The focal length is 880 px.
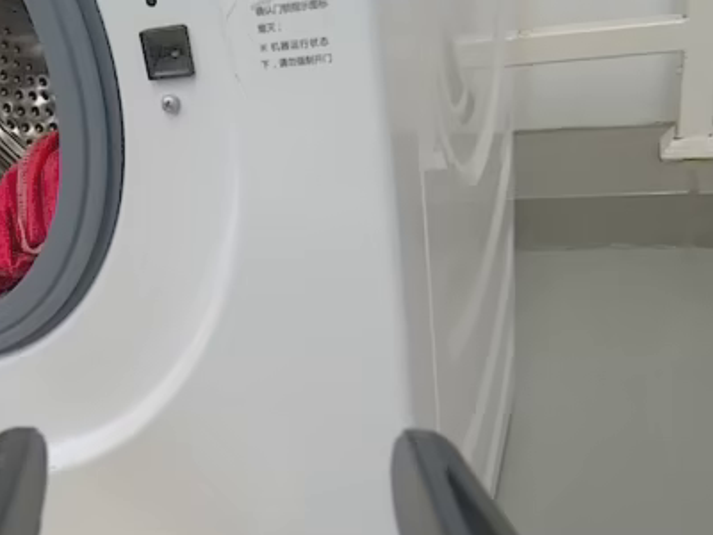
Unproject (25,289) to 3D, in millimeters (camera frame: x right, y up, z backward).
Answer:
(-173, -11, -438)

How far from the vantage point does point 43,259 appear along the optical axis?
425mm

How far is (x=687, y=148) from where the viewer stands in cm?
112.2

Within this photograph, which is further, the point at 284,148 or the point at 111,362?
the point at 111,362

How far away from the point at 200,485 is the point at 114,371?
0.250ft

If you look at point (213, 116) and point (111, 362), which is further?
point (111, 362)

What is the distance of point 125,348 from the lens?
445mm

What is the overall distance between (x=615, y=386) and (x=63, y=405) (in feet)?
1.810

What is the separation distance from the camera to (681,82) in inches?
44.16

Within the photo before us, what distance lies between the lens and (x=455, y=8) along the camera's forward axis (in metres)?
0.460

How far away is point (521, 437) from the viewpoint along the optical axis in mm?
806

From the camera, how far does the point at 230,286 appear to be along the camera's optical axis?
39.0 cm

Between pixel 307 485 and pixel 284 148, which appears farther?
pixel 307 485

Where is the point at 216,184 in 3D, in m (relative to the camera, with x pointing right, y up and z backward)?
(-0.062, 0.037, -0.383)

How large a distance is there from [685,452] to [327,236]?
1.695 ft

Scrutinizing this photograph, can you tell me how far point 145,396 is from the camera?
0.453 meters

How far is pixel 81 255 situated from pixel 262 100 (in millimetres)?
137

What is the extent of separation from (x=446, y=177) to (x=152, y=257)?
0.147m

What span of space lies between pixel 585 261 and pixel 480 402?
50.2 cm

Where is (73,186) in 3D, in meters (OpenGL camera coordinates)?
(-0.133, 0.039, -0.400)

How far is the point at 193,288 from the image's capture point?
412 millimetres
